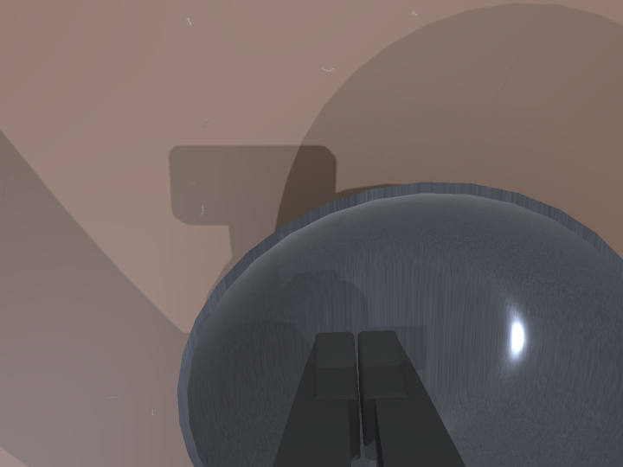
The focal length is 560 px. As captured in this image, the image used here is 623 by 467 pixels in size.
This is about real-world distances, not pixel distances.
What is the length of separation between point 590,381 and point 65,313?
0.613 feet

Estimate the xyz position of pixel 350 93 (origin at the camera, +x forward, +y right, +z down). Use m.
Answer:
(0.177, 0.012, -0.045)

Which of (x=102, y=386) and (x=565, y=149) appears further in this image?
(x=102, y=386)

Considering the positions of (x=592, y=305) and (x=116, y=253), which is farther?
(x=116, y=253)

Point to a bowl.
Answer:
[456,306]

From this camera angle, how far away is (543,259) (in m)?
0.175

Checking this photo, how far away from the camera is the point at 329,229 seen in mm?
171

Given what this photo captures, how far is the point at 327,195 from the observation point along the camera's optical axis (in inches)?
7.48

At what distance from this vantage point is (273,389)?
0.204m

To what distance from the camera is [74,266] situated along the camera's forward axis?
0.652 ft

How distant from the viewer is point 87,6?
167 mm

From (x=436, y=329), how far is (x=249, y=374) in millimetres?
70

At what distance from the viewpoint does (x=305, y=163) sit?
18.6 centimetres

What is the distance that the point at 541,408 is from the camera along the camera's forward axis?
201 millimetres

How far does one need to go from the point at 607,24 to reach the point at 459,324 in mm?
110

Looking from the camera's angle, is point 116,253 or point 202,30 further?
point 116,253

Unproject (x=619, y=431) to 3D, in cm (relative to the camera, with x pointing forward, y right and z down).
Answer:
(17.9, 9.9, 6.4)
